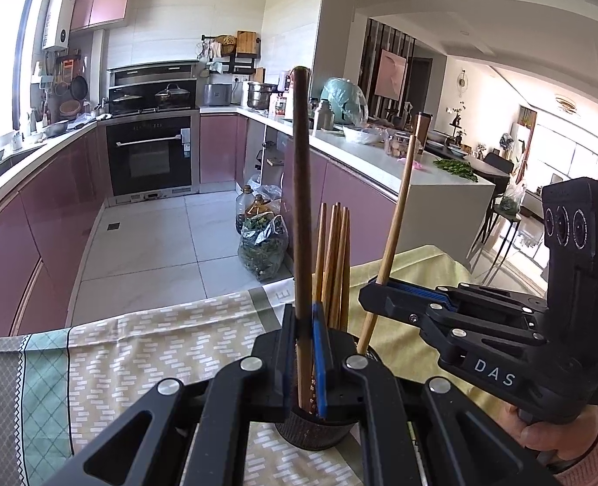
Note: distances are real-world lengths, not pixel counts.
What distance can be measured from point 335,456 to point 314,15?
210.6 cm

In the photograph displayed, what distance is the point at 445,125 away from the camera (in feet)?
12.67

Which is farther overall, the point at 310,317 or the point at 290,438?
the point at 290,438

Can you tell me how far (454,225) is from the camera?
2.914 ft

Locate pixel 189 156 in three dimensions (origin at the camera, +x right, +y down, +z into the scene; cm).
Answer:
(-95.2, -74.8, 212.6)

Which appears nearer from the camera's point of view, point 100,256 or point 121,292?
point 121,292

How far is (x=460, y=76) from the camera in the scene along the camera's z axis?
3453 mm

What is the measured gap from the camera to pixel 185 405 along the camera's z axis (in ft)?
0.21

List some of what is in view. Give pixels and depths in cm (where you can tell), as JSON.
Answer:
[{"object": "dark brown chopstick", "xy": [301, 187]}, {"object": "patterned tablecloth", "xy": [134, 353], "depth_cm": 25.9}]

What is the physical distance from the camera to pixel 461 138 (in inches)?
147.93

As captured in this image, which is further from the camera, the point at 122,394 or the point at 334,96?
the point at 334,96

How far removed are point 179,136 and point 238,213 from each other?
0.93m

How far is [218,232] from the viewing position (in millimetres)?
1850

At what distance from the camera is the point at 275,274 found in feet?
4.93

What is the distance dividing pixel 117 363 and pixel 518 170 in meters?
6.93

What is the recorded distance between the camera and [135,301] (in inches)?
47.86

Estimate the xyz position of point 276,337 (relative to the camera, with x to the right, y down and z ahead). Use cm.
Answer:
(-0.9, 3.6, 9.7)

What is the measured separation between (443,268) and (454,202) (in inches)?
17.42
